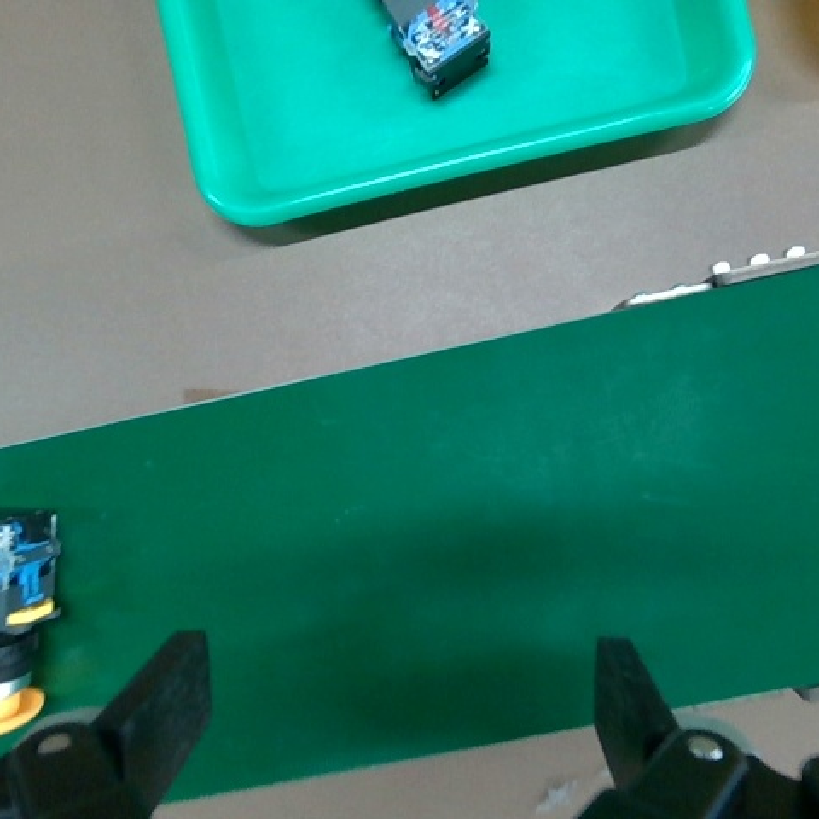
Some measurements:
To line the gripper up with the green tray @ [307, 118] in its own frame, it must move 18.3 cm up.
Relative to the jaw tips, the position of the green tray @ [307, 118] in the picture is higher.
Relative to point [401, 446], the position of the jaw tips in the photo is lower.
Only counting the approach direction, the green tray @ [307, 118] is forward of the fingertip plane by 17.7 cm.
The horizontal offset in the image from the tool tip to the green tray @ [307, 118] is 5.7 cm to the left.
